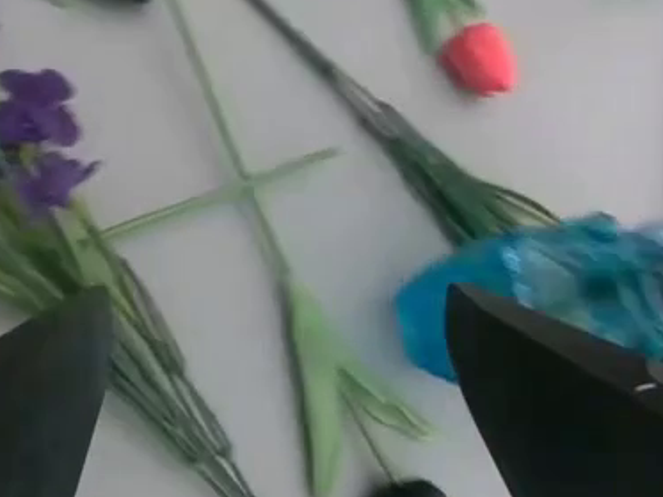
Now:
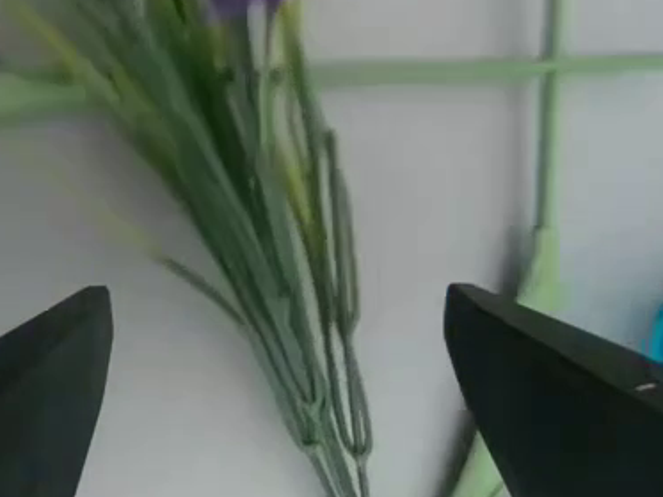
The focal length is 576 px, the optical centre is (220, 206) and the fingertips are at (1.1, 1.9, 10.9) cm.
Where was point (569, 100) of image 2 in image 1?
[267, 197]
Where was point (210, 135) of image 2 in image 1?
[55, 285]
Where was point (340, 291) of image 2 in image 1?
[166, 348]
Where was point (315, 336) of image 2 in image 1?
[163, 382]
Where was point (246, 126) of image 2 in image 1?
[76, 275]
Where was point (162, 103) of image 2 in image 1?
[22, 276]
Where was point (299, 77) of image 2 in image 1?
[96, 237]
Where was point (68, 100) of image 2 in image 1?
out of view
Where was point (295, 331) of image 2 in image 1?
[149, 383]
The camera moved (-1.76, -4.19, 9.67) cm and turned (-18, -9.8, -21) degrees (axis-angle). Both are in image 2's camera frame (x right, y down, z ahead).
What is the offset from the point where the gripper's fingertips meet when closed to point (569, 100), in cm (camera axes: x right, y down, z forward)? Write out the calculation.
Same point in image 1: (267, 197)
Lens distortion: small
Without the rotation = (267, 197) rotated by (18, 9.8, 21) degrees = (407, 48)
Parallax in x = 407 - 569 = -162 px
Pixels from centre = 407 - 220 = 187 px
Depth = (focal length × move right - pixels from centre × move ahead) / parallax = (576 × (-1.76) - 187 × 9.67) / (-162) = (-1013.76 - 1808.29) / (-162) = -2822.05 / (-162) = 17.4 cm
Right of the camera ≈ 10.7 cm
Down from the camera ≈ -3.2 cm
Offset = (right, down, depth) - fingertips = (10.7, -3.2, 17.4) - (1.1, 1.9, 10.9) = (9.6, -5.1, 6.5) cm
Would closing now pinch that exact spot? no
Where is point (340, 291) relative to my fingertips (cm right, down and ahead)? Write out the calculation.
Same point in image 1: (166, 348)
Lens distortion: small
Without the rotation = (166, 348) rotated by (18, 9.8, 21) degrees = (250, 157)
Parallax in y = 157 - 291 = -134 px
Pixels from centre = 157 - 206 = -49 px
Depth = (focal length × move down - pixels from centre × move ahead) / parallax = (576 × (-4.19) - (-49) × 9.67) / (-134) = (-2413.44 - (-473.83)) / (-134) = -1939.61 / (-134) = 14.5 cm
Right of the camera = (x - centre x) × depth / focal length = (340 - 220) × 14.5 / 576 = 3.0 cm
Down from the camera = (y - centre y) × depth / focal length = (291 - 206) × 14.5 / 576 = 2.1 cm
Offset = (right, down, depth) - fingertips = (3.0, 2.1, 14.5) - (1.1, 1.9, 10.9) = (1.9, 0.2, 3.6) cm
Would closing now pinch that exact spot? no
